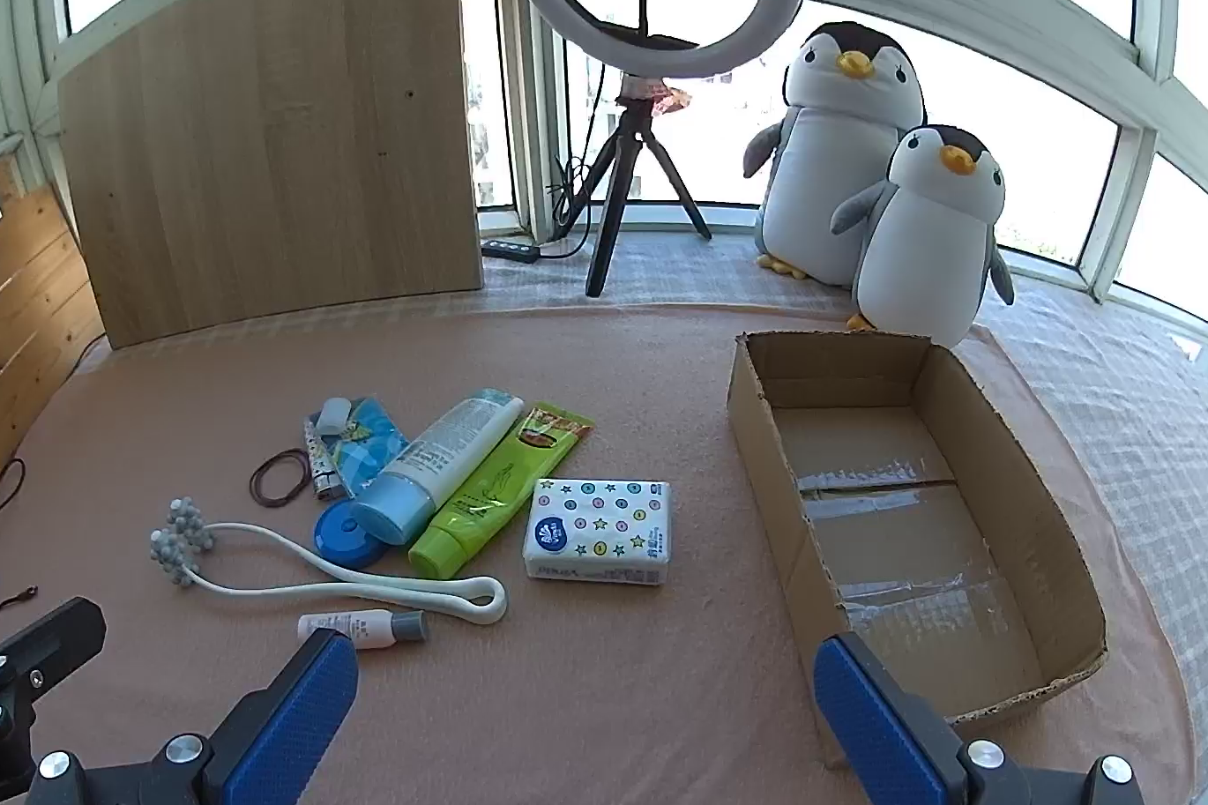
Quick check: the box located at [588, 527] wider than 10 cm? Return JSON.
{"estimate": false}
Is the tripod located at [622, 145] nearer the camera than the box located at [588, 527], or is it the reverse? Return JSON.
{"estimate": "box"}
